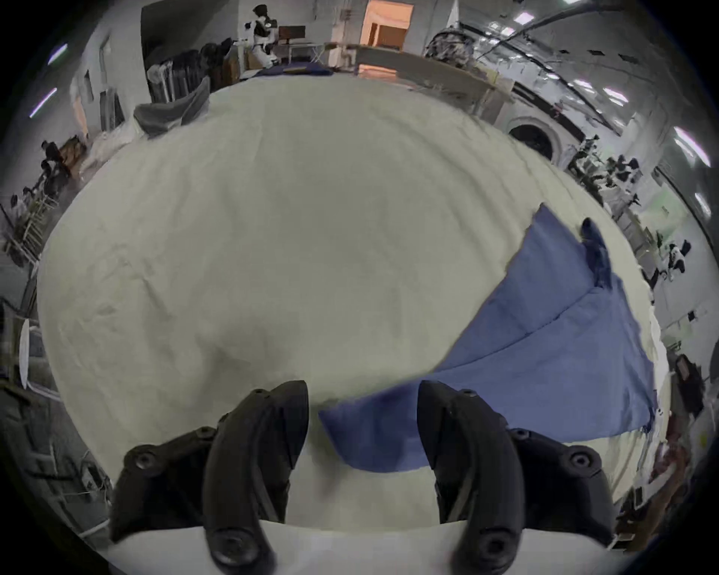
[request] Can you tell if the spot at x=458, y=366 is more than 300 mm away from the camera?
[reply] no
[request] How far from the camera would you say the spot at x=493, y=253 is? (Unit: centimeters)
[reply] approximately 19.0 cm
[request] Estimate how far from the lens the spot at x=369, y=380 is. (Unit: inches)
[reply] approximately 4.9 in
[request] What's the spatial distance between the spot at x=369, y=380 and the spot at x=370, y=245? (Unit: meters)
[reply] approximately 0.101 m
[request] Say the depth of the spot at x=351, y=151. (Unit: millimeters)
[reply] approximately 225 mm
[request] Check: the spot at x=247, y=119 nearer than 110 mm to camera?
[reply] no
